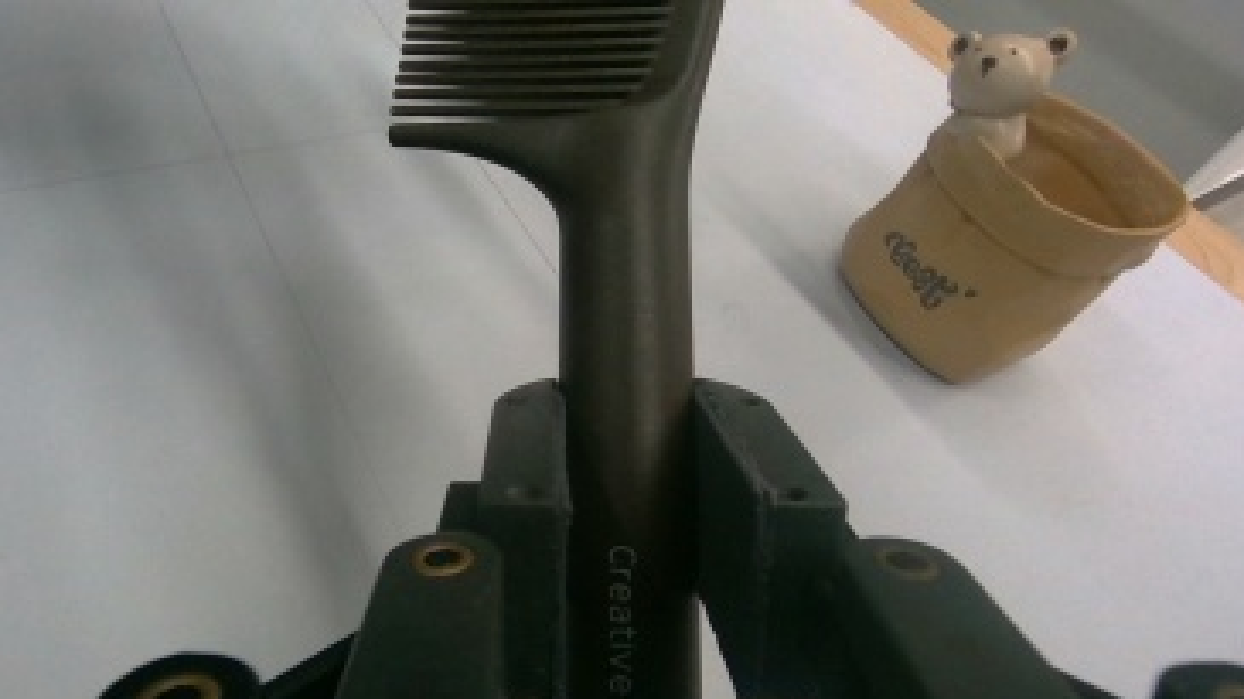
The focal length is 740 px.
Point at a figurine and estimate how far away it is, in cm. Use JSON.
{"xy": [1003, 69], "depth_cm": 22.0}
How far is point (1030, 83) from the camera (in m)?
0.220
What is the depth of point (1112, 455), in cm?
27.1
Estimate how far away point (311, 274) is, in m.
0.258
